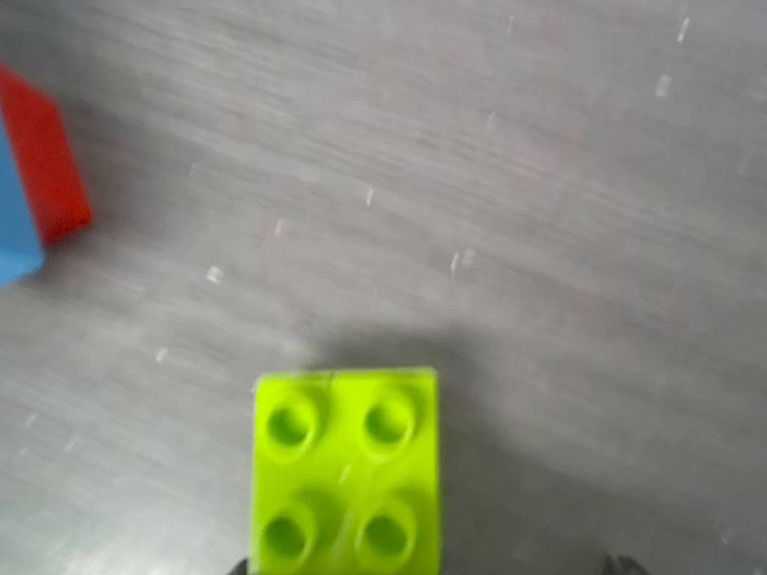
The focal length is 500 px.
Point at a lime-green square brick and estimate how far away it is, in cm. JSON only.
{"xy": [346, 428], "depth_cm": 8.0}
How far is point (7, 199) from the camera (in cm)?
8.8
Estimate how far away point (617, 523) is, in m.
0.097
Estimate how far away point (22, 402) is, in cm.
10.8
